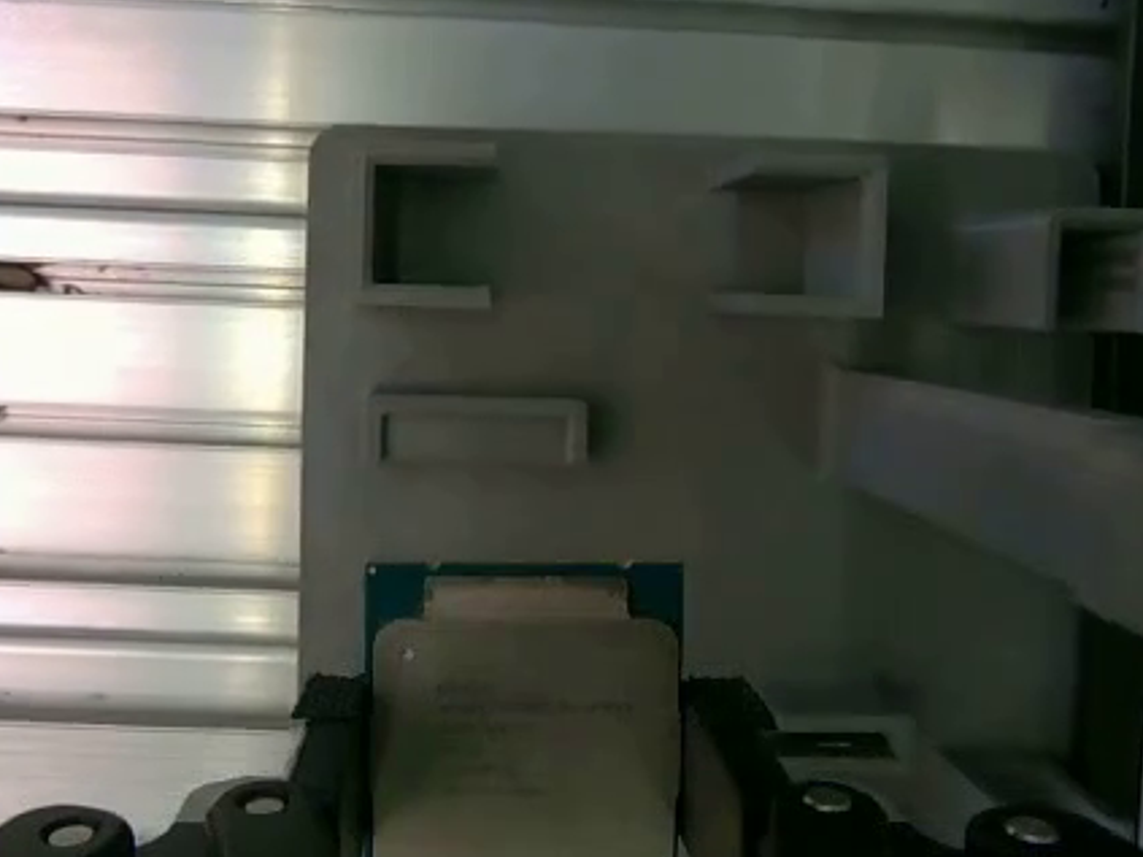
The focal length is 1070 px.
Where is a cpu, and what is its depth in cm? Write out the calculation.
Location: (525, 739)
Endpoints: (371, 746), (679, 746)
Size in pixels = 679 − 371 = 308 px
Actual size ≈ 4.1 cm
Distance from the camera = focal length × actual size / size in pixels = 1070 × 4.1 / 308 = 14.2 cm
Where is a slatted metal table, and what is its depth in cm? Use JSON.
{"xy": [139, 22], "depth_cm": 28.8}
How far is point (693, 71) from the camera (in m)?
0.29
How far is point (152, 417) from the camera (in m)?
0.29
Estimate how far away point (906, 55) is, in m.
0.29
